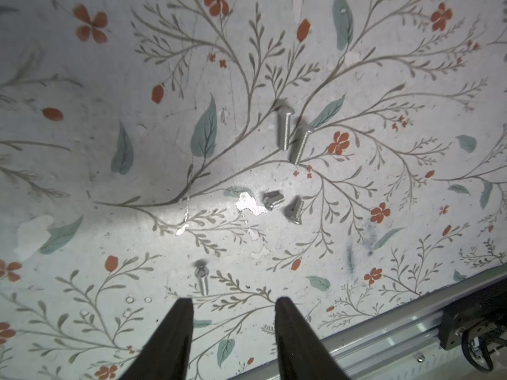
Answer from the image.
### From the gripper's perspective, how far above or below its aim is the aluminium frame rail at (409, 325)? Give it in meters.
0.147 m down

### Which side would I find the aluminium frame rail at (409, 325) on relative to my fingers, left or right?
right

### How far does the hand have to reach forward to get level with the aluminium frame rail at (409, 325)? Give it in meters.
0.086 m

